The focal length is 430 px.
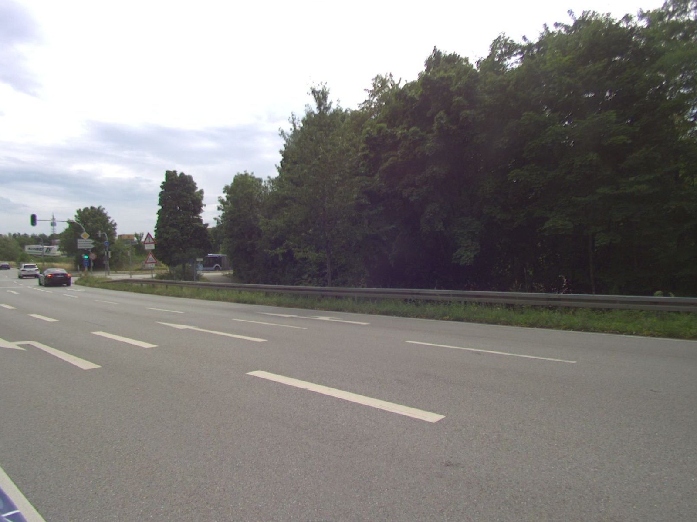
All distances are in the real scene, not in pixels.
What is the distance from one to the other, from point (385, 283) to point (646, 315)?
18.8 metres

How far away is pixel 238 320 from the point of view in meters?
12.8

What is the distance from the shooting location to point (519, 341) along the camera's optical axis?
8967mm

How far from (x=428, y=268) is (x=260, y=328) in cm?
1549

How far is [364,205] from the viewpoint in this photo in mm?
19967

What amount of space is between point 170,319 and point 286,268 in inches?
835

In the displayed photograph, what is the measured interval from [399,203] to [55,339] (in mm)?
13660

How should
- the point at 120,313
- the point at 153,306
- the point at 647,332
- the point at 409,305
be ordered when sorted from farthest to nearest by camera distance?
the point at 153,306
the point at 120,313
the point at 409,305
the point at 647,332

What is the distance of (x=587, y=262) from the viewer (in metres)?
20.6

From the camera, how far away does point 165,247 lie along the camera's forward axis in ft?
136

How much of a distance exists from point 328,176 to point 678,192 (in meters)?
12.5

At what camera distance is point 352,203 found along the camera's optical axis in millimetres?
17755

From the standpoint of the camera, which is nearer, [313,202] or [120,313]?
[120,313]

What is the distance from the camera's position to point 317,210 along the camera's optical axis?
60.1 ft

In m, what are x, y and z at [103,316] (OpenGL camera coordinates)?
(-8.18, -1.80, -13.98)

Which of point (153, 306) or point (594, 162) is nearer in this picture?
point (594, 162)

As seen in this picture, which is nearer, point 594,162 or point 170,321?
point 170,321

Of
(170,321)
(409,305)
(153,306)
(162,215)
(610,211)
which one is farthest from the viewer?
(162,215)

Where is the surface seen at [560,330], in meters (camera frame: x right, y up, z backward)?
(4.85, -1.55, -10.33)

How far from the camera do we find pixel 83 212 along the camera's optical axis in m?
68.6

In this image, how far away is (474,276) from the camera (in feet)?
71.2

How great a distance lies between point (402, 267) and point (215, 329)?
1748cm

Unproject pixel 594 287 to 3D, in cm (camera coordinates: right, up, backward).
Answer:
(1007, -106, -1863)
